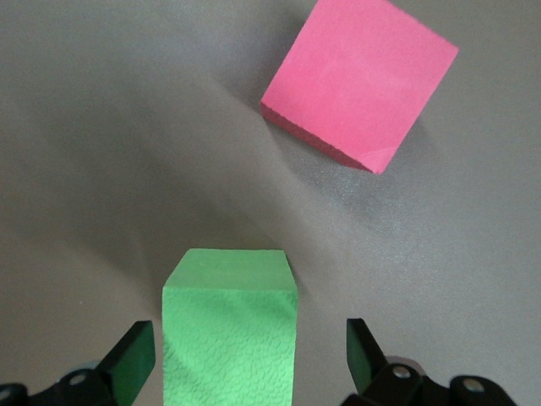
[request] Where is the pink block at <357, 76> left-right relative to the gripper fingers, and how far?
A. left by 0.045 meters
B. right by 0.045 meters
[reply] B
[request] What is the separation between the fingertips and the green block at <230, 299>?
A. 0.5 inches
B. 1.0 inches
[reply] B
